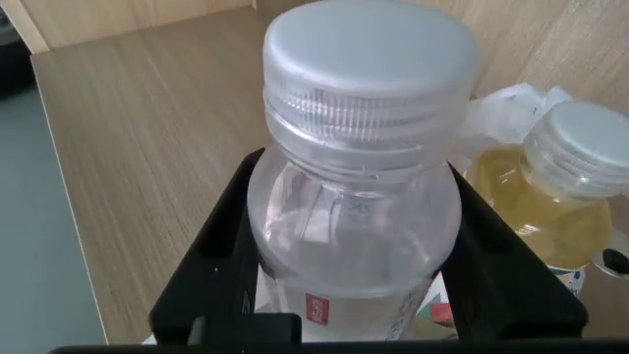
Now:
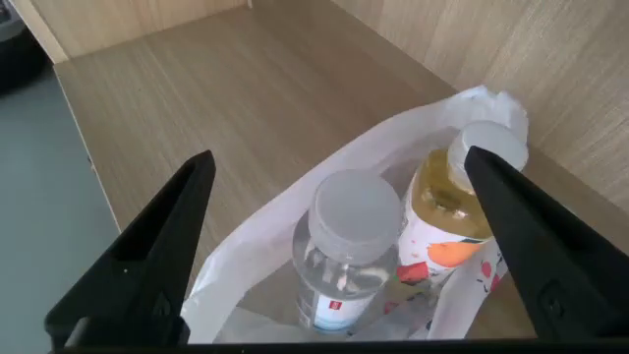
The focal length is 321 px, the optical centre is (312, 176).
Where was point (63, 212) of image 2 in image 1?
[41, 224]
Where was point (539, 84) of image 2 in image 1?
[581, 88]
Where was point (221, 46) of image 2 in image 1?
[220, 44]
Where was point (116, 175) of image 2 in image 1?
[86, 175]
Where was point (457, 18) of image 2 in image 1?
[484, 16]
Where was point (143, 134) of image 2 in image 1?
[124, 131]
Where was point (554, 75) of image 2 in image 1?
[602, 77]
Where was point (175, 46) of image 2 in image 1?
[170, 42]
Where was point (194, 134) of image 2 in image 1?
[182, 133]
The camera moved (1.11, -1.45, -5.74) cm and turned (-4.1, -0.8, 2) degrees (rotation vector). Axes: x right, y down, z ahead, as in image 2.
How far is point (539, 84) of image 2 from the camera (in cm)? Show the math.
Same point in image 1: (581, 88)
Lens distortion: small
With the camera's turn undone = (581, 88) rotated by (4.1, 0.8, -2) degrees = (592, 52)
Shift in x = 592 - 539 = 53 px
Pixels from centre = 592 - 312 = 280 px
Depth = (focal length * move right - pixels from centre * move ahead) / shift = (321 * 1.11 - 280 * (-5.74)) / 53 = (356.31 - (-1607.2)) / 53 = 1963.51 / 53 = 37.0 cm
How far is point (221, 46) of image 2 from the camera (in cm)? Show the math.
Same point in image 1: (220, 44)
Lens distortion: small
With the camera's turn undone = (220, 44) rotated by (4.1, 0.8, -2) degrees = (217, 20)
Shift in y = 20 - 46 = -26 px
Pixels from centre = 20 - 176 = -156 px
Depth = (focal length * move down - pixels from centre * move ahead) / shift = (321 * (-1.45) - (-156) * (-5.74)) / (-26) = (-465.45 - 895.44) / (-26) = -1360.89 / (-26) = 52.3 cm
